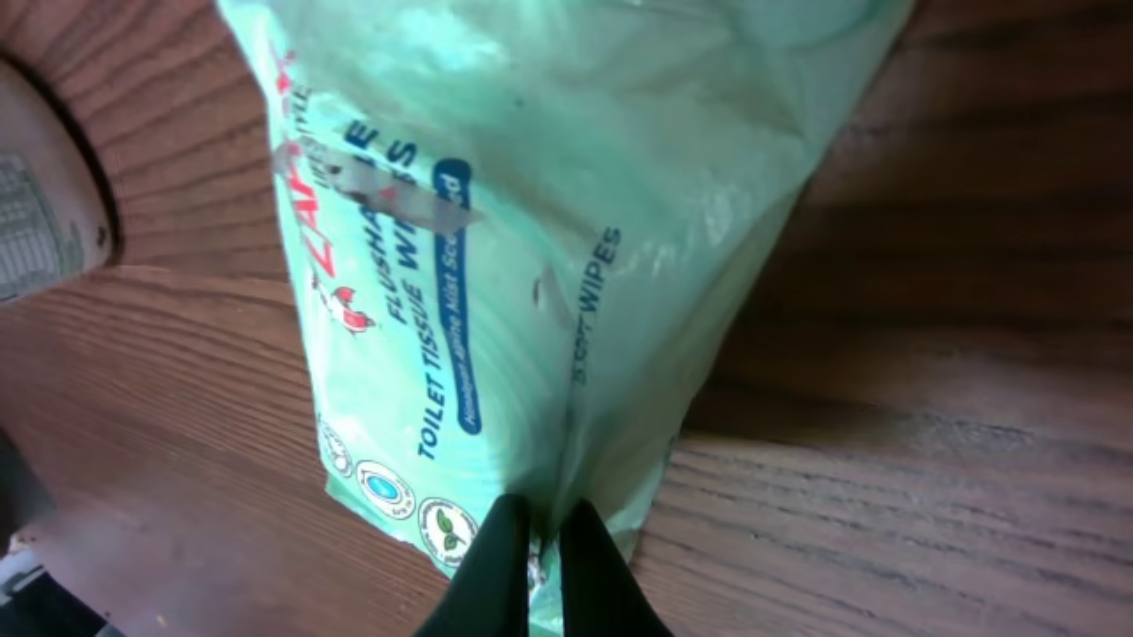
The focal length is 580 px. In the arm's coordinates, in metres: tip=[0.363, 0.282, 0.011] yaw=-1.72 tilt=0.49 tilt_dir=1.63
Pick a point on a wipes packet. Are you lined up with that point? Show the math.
Wipes packet: at (549, 153)
Spot straight below the gripper: (608, 453)
Offset right in the picture ≈ -0.007 m
Offset up in the picture ≈ 0.059 m
Picture right, in the arm's axes = (cos(yaw), sin(yaw)) = (cos(-1.72), sin(-1.72)) = (-0.149, -0.989)
Picture up, in the arm's axes = (-sin(yaw), cos(yaw)) = (0.989, -0.149)
Move = offset right × picture right + offset up × picture up = -0.007 × (-0.149, -0.989) + 0.059 × (0.989, -0.149) = (0.059, -0.002) m
Target = tip + move = (0.363, 0.282) + (0.059, -0.002) = (0.422, 0.280) m
Distance to move = √(0.059² + (-0.002)²) = 0.059 m
Lined up (within 0.02 m)? 0.059 ≥ 0.02, so no
